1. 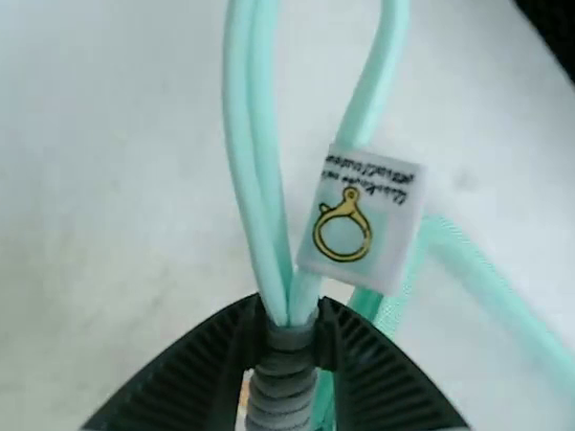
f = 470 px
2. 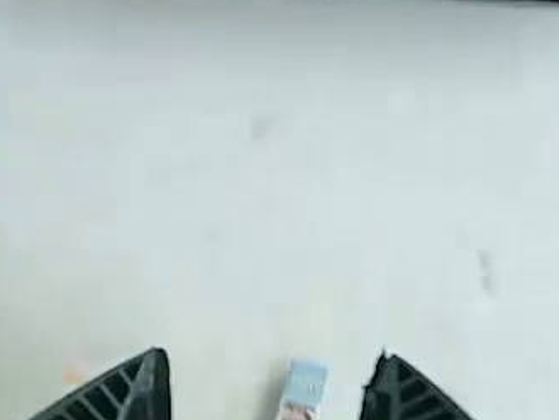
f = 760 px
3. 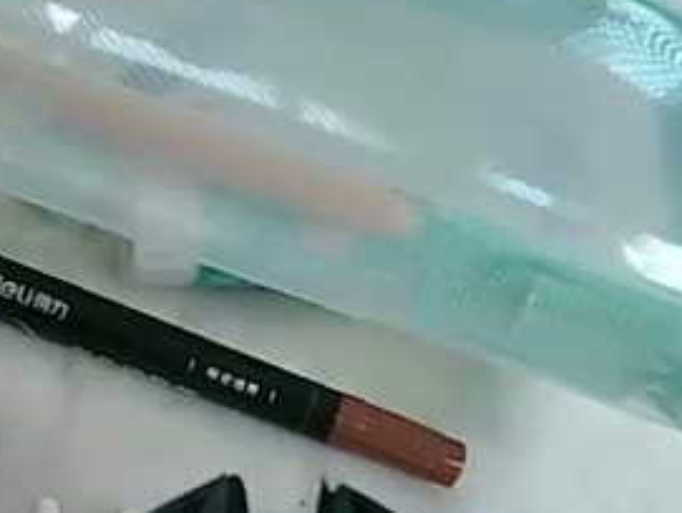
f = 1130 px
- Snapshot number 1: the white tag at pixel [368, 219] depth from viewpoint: 10.7 centimetres
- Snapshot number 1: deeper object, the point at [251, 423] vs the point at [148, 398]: The point at [251, 423]
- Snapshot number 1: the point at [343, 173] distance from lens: 11.0 centimetres
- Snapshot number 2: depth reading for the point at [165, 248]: 37.0 centimetres
